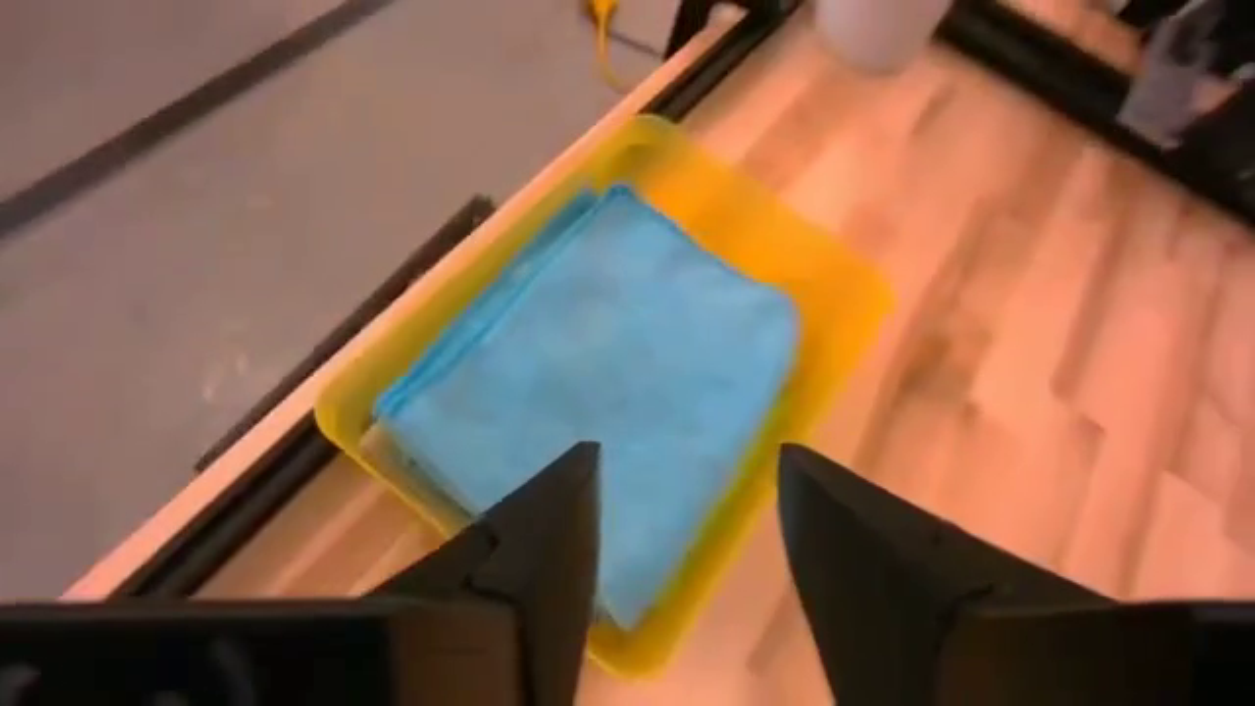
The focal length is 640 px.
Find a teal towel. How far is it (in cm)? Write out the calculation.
Pixel: (620, 346)
Edges: (483, 294), (729, 481)
Apparent size = √((729 - 483)² + (481 - 294)²) = 309 px
True size ≈ 15.1 cm
Distance = focal length · true size / apparent size = 640 · 15.1 / 309 = 31.3 cm
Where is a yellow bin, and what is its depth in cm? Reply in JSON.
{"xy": [720, 204], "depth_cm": 43.1}
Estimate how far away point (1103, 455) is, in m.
0.409
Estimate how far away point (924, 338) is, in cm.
42.5
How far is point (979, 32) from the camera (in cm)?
56.6
